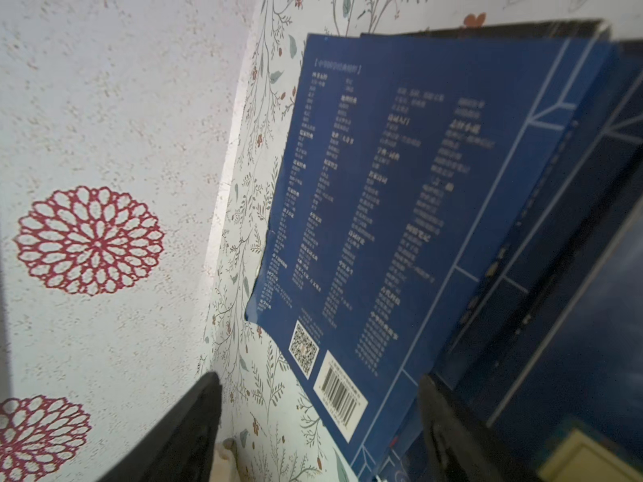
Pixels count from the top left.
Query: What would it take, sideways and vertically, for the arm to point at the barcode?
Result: Just 1.0 centimeters to the right and 4.8 centimeters down.
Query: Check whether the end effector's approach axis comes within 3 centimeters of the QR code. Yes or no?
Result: No
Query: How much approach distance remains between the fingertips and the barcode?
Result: 3.3 centimeters more.
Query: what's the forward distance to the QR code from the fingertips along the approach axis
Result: Around 6.1 centimeters to go.
